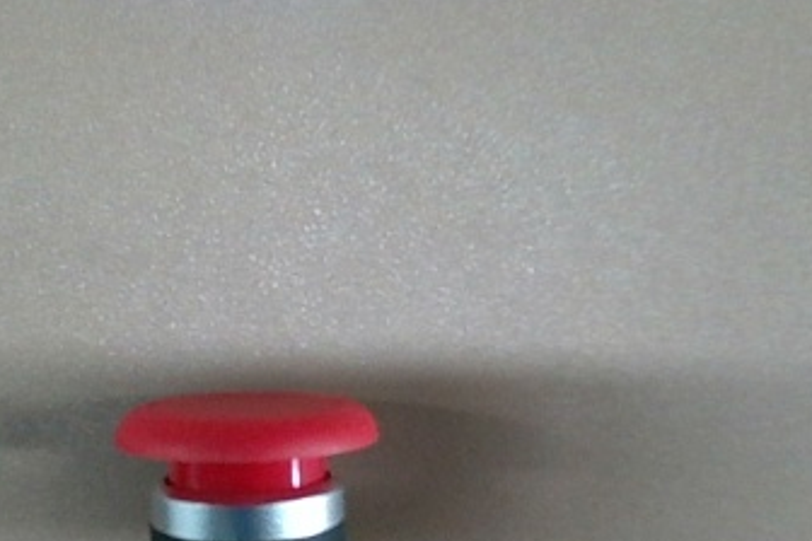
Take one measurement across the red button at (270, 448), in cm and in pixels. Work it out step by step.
Actual size ≈ 3.6 cm
Edge pixels: (119, 448), (361, 448)
Size in the image = 361 − 119 = 242 px
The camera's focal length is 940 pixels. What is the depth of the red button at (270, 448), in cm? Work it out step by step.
Depth = focal length × actual size / size in the image = 940 × 3.6 / 242 = 14.0 cm
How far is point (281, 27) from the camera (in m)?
0.153
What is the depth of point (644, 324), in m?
0.153
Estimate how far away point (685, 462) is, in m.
0.154
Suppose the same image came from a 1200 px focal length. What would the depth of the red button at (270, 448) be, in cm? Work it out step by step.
Depth = focal length × actual size / size in the image = 1200 × 3.6 / 242 = 17.9 cm
